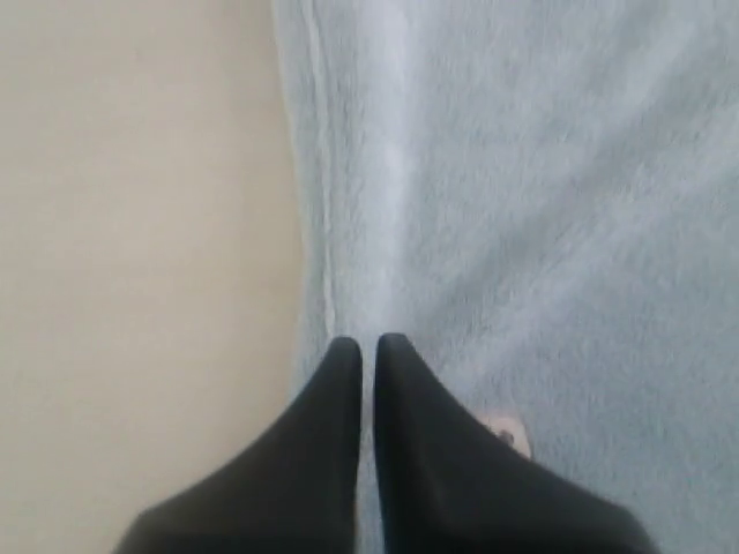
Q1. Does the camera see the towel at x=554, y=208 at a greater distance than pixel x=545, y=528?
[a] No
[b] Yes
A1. b

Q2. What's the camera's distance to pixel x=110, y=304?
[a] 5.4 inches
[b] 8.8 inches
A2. b

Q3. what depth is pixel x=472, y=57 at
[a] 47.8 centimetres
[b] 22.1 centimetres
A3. b

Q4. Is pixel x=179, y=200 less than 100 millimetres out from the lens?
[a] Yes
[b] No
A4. b

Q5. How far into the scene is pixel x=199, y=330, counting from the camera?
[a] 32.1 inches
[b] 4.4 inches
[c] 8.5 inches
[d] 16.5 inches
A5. c

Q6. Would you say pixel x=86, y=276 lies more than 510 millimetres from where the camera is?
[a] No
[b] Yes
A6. a

